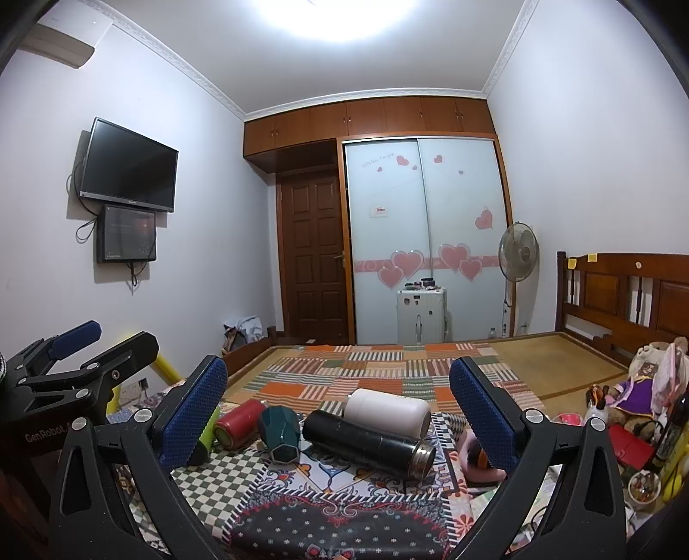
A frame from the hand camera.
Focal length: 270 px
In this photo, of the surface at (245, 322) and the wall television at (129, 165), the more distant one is the surface at (245, 322).
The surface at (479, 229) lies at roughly 2.08 m from the camera.
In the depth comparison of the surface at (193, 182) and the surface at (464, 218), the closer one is the surface at (193, 182).
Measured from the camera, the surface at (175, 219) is 1.55 m away.
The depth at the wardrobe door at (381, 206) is 2.27 m.
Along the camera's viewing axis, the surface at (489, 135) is 1.94 m out.
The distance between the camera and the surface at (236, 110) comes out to 2.15 m.
